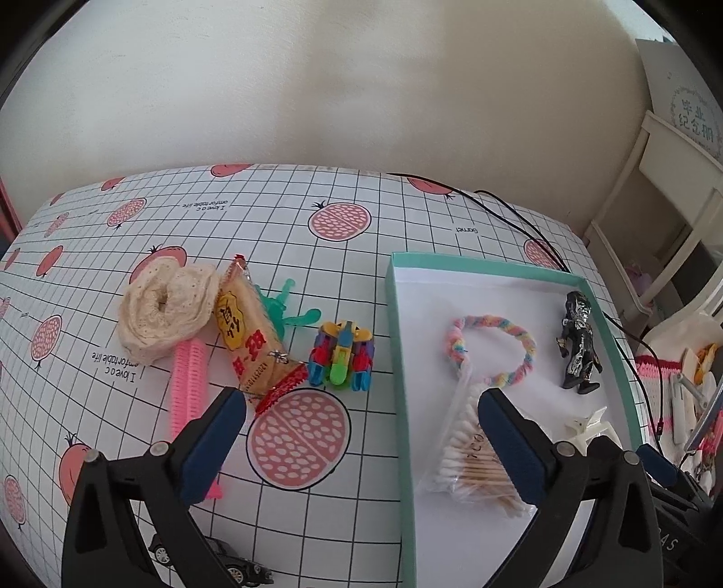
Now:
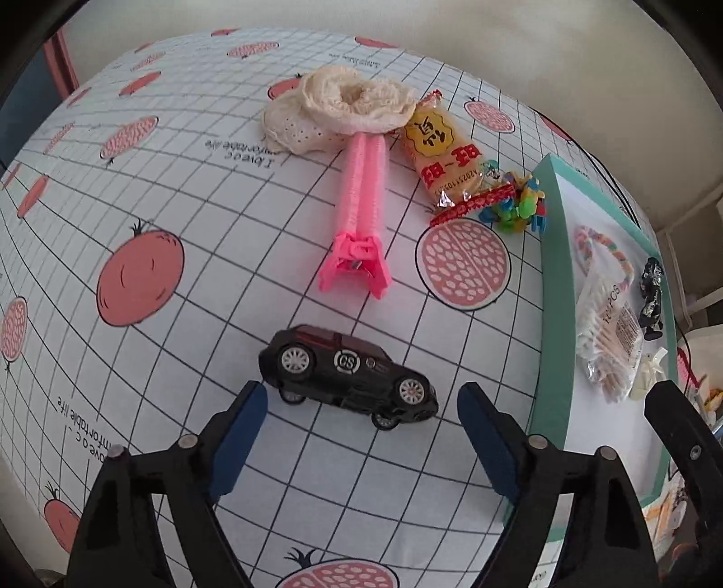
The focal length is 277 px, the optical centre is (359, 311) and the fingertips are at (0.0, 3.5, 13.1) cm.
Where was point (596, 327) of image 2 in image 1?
[457, 467]
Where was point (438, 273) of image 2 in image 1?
[269, 462]
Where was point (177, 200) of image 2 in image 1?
[86, 416]
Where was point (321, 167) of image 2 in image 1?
[167, 374]
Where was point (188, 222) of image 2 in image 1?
[96, 438]
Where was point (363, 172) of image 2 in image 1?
[183, 383]
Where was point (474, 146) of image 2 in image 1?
[269, 326]
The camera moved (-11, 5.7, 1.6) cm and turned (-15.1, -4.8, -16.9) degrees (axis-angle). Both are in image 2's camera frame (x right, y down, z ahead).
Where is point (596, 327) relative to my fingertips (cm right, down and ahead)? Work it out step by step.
Match in image 1: (457, 467)
Lens distortion: too large to triangulate
Estimated depth: about 13.6 cm
Right of the camera: about 16.1 cm
Down from the camera: about 1.1 cm
Offset = (right, down, depth) - fingertips = (16.1, 1.1, 13.6) - (0.0, 3.5, 13.1) = (16.1, -2.4, 0.5) cm
Would the fingertips close on that exact spot? no
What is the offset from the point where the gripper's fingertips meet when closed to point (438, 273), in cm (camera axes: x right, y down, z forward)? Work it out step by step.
Match in image 1: (269, 462)
Lens distortion: too large to triangulate
Estimated depth: about 15.8 cm
Right of the camera: about 4.7 cm
Down from the camera: about -2.2 cm
Offset = (right, down, depth) - fingertips = (4.7, -2.2, 15.8) - (0.0, 3.5, 13.1) = (4.7, -5.7, 2.7) cm
Would the fingertips close on that exact spot? no
